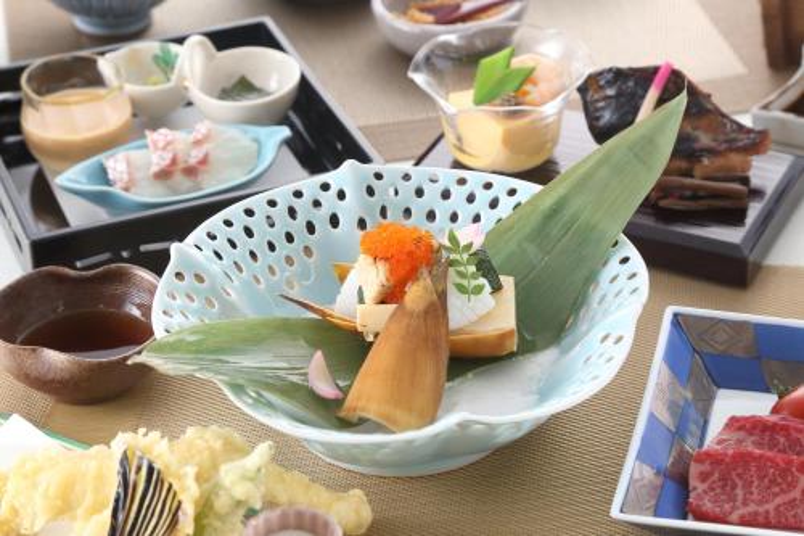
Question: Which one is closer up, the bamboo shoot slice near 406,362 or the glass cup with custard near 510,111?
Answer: That's the bamboo shoot slice.

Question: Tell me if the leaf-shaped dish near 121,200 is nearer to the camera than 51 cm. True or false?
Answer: False

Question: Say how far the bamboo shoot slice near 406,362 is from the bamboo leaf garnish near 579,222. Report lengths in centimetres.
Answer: 13.1 cm

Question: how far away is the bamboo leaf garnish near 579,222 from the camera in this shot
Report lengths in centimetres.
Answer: 92.8 cm from the camera.

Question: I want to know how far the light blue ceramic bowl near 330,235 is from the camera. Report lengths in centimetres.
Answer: About 96.8 cm.

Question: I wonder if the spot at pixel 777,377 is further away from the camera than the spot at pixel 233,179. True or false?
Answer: False

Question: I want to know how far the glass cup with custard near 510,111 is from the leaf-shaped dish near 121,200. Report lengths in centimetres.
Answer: ~21.8 cm

